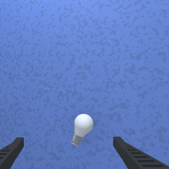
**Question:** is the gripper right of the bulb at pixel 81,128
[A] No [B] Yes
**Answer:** A

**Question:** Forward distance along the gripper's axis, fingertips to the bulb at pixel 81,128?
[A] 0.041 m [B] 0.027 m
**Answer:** B

